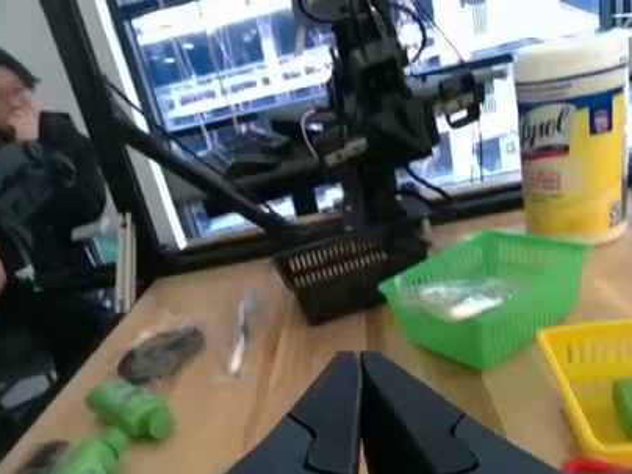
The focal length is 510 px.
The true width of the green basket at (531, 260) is 16.8 cm.
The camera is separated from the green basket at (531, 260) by 46.9 cm.
